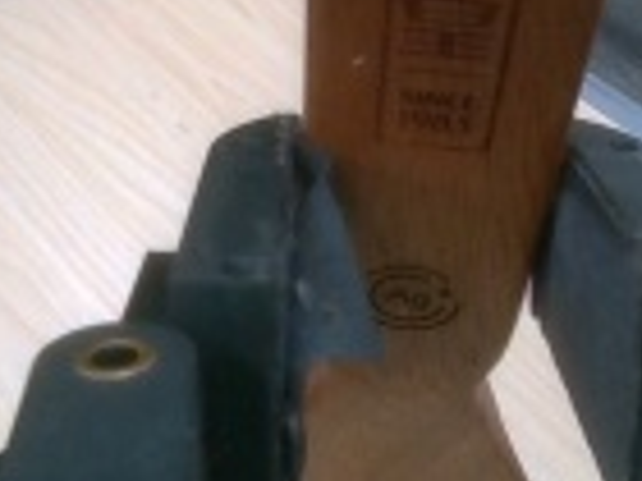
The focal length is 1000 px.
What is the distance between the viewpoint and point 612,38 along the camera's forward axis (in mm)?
1755

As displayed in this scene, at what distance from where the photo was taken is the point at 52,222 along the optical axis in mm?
531

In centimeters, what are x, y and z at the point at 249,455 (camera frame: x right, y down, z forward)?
(-0.5, 1.6, 7.8)

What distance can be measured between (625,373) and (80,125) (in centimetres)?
52.7

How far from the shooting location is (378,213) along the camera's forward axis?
0.310ft

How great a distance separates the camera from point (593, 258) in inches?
3.43

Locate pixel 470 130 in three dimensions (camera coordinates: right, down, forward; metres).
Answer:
(0.013, -0.010, 0.088)

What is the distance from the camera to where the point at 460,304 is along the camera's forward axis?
0.335 feet

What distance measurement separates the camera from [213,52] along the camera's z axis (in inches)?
24.37

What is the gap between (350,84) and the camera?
3.38 inches

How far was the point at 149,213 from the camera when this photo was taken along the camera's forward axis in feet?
1.765

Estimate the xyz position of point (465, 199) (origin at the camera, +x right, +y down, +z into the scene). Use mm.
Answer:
(13, -4, 93)

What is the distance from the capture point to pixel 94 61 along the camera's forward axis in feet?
1.997

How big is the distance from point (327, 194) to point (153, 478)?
0.038 metres

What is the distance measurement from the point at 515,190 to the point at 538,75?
0.012m
